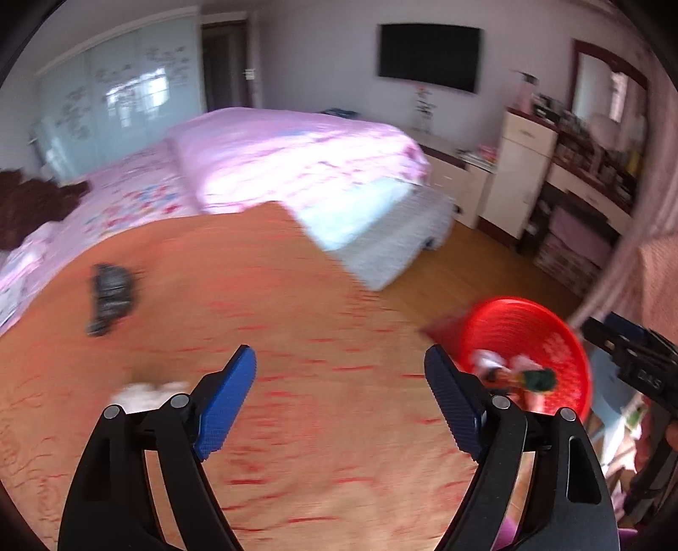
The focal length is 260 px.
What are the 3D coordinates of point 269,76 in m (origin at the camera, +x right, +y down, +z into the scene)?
(-0.993, -2.949, 2.778)

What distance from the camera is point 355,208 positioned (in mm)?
814

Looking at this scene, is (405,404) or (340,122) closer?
(405,404)

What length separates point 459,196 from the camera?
141.1 cm

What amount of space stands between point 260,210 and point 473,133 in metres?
1.767

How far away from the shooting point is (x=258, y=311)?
21.6cm

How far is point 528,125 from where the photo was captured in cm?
85.3

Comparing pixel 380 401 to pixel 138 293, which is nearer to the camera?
pixel 380 401

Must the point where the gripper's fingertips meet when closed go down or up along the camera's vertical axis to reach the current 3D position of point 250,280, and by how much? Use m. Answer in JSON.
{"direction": "up", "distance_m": 0.037}

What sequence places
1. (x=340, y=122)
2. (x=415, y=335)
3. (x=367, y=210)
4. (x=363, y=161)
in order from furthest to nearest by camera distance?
(x=340, y=122) → (x=367, y=210) → (x=363, y=161) → (x=415, y=335)

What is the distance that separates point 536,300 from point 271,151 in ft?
4.259

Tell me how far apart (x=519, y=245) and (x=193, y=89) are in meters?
3.736

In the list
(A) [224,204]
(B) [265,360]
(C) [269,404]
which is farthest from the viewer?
(A) [224,204]

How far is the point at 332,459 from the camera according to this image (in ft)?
0.440

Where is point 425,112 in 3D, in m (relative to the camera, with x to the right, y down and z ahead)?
(0.603, -1.184, 1.466)

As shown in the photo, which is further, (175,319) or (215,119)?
(215,119)

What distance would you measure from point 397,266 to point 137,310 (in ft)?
3.070

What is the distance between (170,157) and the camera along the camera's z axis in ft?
3.512

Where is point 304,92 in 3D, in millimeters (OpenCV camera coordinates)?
(-409, -2266, 2496)

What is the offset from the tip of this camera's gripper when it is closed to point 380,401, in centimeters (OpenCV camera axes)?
(2.8, 4.6, 3.4)

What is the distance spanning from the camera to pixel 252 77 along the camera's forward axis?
8.396 feet

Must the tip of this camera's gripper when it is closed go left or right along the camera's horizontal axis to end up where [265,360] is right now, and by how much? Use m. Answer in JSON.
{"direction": "left", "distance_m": 0.054}

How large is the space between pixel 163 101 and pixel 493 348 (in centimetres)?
373.5

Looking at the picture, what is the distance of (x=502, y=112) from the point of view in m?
1.173

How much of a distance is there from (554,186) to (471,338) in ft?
4.157

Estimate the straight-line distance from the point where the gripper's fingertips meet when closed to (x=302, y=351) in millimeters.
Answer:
68

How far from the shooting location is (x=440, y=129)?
1.598 metres
